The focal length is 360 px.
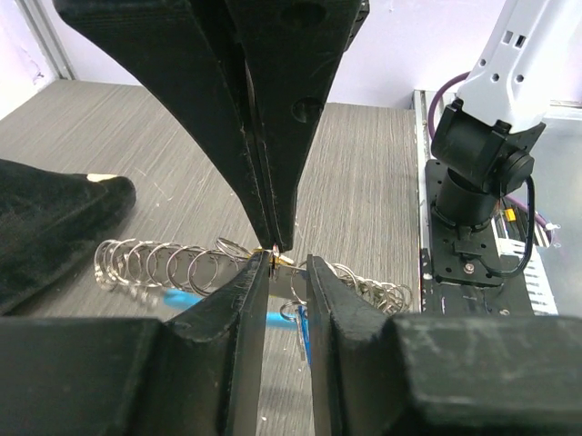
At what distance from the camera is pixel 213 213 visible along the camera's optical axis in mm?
452

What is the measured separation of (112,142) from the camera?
565mm

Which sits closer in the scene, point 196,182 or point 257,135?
point 257,135

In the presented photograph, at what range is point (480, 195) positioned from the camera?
37.0 centimetres

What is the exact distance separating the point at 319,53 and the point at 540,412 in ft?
0.219

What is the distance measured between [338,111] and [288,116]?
54.8 centimetres

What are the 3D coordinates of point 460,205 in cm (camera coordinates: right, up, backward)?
(18.6, 1.5, -38.9)

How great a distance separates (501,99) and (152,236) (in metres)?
0.387

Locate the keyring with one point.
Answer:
(182,265)

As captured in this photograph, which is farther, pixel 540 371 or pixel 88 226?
pixel 88 226

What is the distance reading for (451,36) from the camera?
0.578 m

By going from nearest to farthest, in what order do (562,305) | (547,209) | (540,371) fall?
(540,371), (562,305), (547,209)

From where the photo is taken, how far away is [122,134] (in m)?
0.579

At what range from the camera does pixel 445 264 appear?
0.380 m

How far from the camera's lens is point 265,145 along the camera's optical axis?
0.334ft

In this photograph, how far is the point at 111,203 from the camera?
40.8 centimetres

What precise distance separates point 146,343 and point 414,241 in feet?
1.351

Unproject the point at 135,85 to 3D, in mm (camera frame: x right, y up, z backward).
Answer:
(-304, 262, -693)
